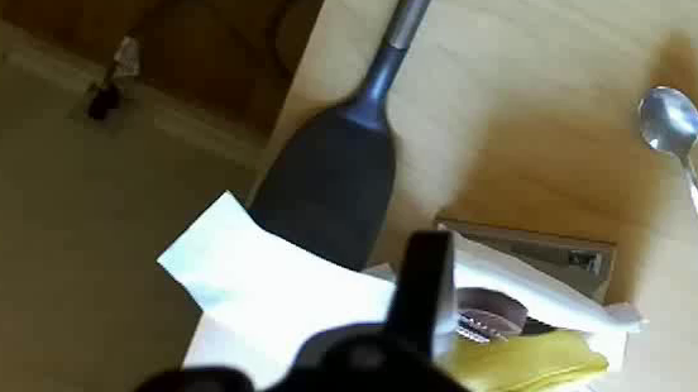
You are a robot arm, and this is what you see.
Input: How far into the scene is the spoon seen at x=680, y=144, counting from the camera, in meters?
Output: 0.611 meters
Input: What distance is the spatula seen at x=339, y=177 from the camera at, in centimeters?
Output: 66.8 centimeters
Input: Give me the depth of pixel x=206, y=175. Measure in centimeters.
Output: 145.4 centimeters
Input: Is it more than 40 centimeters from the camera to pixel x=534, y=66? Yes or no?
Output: yes
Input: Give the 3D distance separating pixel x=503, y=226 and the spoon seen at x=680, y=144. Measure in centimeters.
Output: 15.2 centimeters
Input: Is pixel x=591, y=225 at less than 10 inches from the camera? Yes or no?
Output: no
